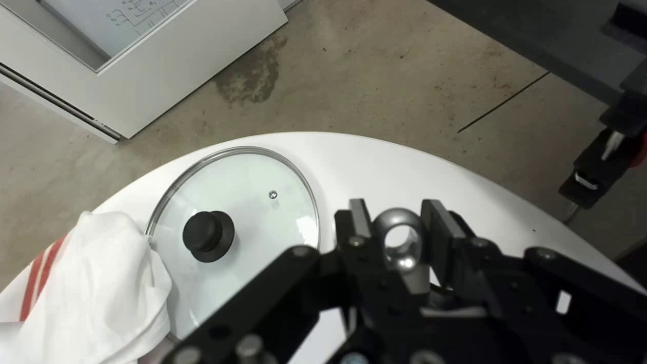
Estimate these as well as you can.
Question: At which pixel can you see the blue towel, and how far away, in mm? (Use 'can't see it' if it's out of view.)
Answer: can't see it

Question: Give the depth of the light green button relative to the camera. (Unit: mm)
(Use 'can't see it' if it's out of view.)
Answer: can't see it

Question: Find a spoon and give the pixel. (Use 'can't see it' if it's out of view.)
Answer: can't see it

